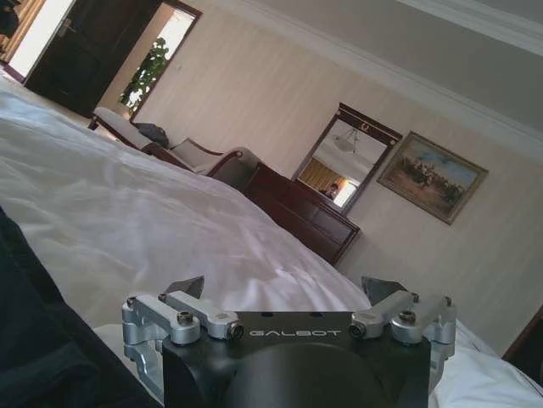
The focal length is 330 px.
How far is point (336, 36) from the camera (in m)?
3.58
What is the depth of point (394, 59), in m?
3.29
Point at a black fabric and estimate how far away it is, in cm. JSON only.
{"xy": [153, 132], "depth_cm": 370.8}
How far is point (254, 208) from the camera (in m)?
1.48
